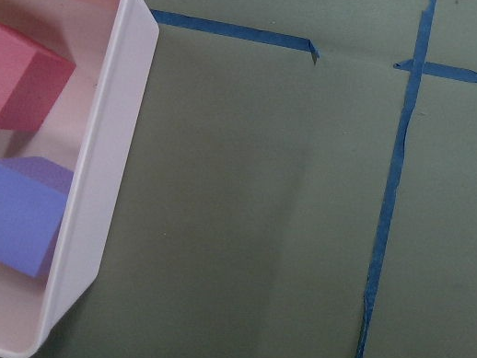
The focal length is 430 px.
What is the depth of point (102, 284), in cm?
35.2
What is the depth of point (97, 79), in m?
0.35
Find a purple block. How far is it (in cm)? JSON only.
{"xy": [22, 195], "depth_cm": 28.9}
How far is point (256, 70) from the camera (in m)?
0.35
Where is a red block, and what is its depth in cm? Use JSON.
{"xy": [20, 77], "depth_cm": 28.8}
